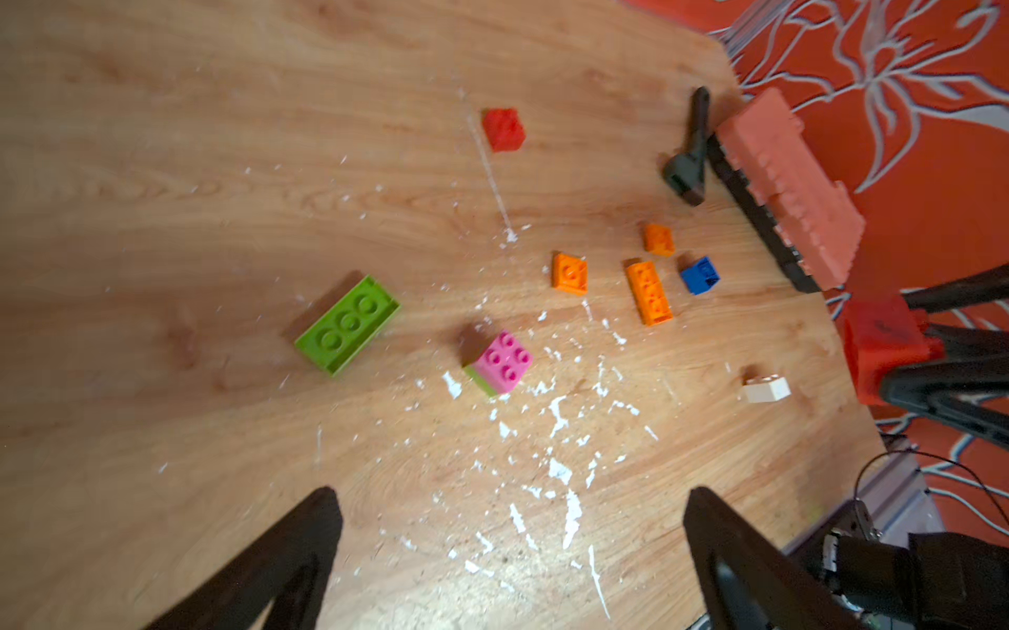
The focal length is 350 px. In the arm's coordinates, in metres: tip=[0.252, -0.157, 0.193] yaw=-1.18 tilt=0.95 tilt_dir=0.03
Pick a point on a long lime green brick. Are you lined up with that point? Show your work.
Long lime green brick: at (347, 325)
Going straight down, the gripper lands at: (396, 479)
Error right in the picture ≈ -0.046 m
Error up in the picture ≈ 0.091 m
Picture right, in the arm's axes = (cos(yaw), sin(yaw)) = (cos(-1.18), sin(-1.18)) = (0.381, -0.925)
Picture up, in the arm's axes = (-sin(yaw), cos(yaw)) = (0.925, 0.381)
Move = error right × picture right + error up × picture up = -0.046 × (0.381, -0.925) + 0.091 × (0.925, 0.381) = (0.067, 0.077) m
Goal = tip + move = (0.252, -0.157) + (0.067, 0.077) = (0.319, -0.080) m
Distance to move = √(0.067² + 0.077²) = 0.102 m
Lined up (within 0.02 m)? 0.102 ≥ 0.02, so no
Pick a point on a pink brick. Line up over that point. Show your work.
Pink brick: at (502, 360)
Going straight down, the gripper lands at: (396, 479)
Error right in the picture ≈ 0.058 m
Error up in the picture ≈ 0.072 m
Picture right, in the arm's axes = (cos(yaw), sin(yaw)) = (cos(-1.18), sin(-1.18)) = (0.381, -0.925)
Picture up, in the arm's axes = (-sin(yaw), cos(yaw)) = (0.925, 0.381)
Move = error right × picture right + error up × picture up = 0.058 × (0.381, -0.925) + 0.072 × (0.925, 0.381) = (0.089, -0.026) m
Goal = tip + move = (0.252, -0.157) + (0.089, -0.026) = (0.341, -0.183) m
Distance to move = √(0.089² + (-0.026)²) = 0.093 m
Lined up before the move (within 0.02 m)? 0.093 ≥ 0.02, so no
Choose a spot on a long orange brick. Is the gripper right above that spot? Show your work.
Long orange brick: at (648, 293)
Going straight down, the gripper lands at: (396, 479)
Error right in the picture ≈ 0.238 m
Error up in the picture ≈ 0.165 m
Picture right, in the arm's axes = (cos(yaw), sin(yaw)) = (cos(-1.18), sin(-1.18)) = (0.381, -0.925)
Picture up, in the arm's axes = (-sin(yaw), cos(yaw)) = (0.925, 0.381)
Move = error right × picture right + error up × picture up = 0.238 × (0.381, -0.925) + 0.165 × (0.925, 0.381) = (0.243, -0.157) m
Goal = tip + move = (0.252, -0.157) + (0.243, -0.157) = (0.495, -0.314) m
Distance to move = √(0.243² + (-0.157)²) = 0.289 m
Lined up (within 0.02 m)? 0.289 ≥ 0.02, so no
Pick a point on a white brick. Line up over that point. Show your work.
White brick: at (766, 389)
Going straight down, the gripper lands at: (396, 479)
Error right in the picture ≈ 0.390 m
Error up in the picture ≈ 0.080 m
Picture right, in the arm's axes = (cos(yaw), sin(yaw)) = (cos(-1.18), sin(-1.18)) = (0.381, -0.925)
Picture up, in the arm's axes = (-sin(yaw), cos(yaw)) = (0.925, 0.381)
Move = error right × picture right + error up × picture up = 0.390 × (0.381, -0.925) + 0.080 × (0.925, 0.381) = (0.223, -0.330) m
Goal = tip + move = (0.252, -0.157) + (0.223, -0.330) = (0.475, -0.487) m
Distance to move = √(0.223² + (-0.330)²) = 0.398 m
Lined up before the move (within 0.02 m)? 0.398 ≥ 0.02, so no
